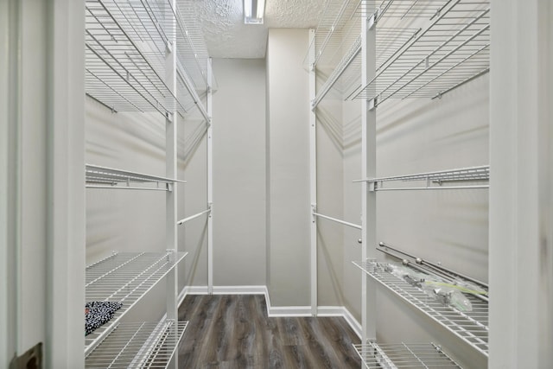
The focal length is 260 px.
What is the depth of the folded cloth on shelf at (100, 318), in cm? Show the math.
Edge pixels: (85, 306), (122, 306)
Physical size ≈ 13.0 cm
Apparent size = 122 - 85 = 37 px
Depth = focal length × physical size / apparent size = 260 × 13.0 / 37 = 91.4 cm
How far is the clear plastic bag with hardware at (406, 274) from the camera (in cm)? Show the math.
Edge pixels: (384, 265), (423, 284)
Physical size ≈ 18.4 cm
Apparent size = √((423 - 384)² + (284 - 265)²) = 43 px
Depth = focal length × physical size / apparent size = 260 × 18.4 / 43 = 111.3 cm
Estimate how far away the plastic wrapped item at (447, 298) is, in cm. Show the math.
Edge pixels: (425, 281), (472, 309)
Physical size ≈ 17.8 cm
Apparent size = √((472 - 425)² + (309 - 281)²) = 55 px
Depth = focal length × physical size / apparent size = 260 × 17.8 / 55 = 84.1 cm
